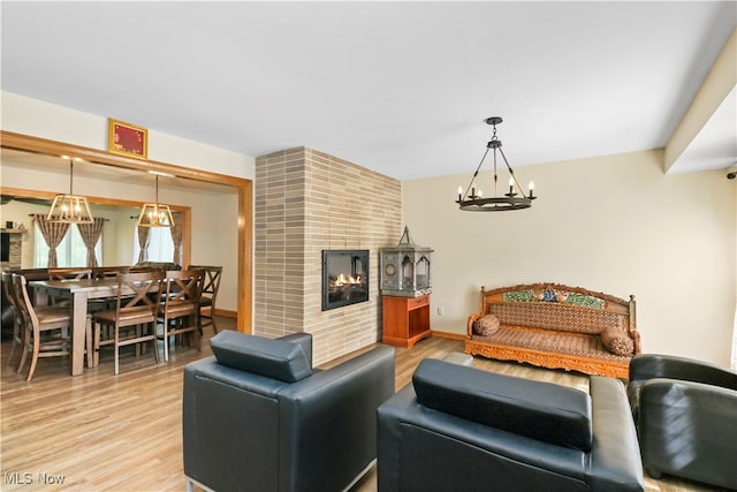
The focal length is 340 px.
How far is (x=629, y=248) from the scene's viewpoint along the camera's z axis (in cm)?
394

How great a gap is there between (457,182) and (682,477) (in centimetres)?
381

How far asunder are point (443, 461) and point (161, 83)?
2.71 meters

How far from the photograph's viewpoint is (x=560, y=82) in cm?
226

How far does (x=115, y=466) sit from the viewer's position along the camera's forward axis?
6.66ft

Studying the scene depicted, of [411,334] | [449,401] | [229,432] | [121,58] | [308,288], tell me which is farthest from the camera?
[411,334]

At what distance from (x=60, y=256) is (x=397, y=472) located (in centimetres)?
962

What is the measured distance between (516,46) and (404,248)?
3.06 metres

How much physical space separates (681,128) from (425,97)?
2.35m

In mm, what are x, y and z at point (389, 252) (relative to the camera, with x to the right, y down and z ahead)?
(302, 98, 4832)

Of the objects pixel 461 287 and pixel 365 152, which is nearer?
pixel 365 152

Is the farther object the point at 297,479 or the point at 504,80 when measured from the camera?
the point at 504,80

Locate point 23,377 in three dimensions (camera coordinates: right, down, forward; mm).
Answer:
(-3326, 1266, 3291)

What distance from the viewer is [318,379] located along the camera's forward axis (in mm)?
1632

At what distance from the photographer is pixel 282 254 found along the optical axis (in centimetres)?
385

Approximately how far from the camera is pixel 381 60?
2.01 m

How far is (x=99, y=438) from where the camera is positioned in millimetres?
2311

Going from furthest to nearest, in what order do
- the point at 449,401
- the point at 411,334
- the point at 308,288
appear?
the point at 411,334 > the point at 308,288 > the point at 449,401

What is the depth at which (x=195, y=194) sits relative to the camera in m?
6.68

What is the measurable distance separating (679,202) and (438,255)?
2.83 meters

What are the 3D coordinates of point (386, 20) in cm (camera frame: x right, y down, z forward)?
(9, -110, 166)

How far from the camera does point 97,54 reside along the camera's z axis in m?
1.95
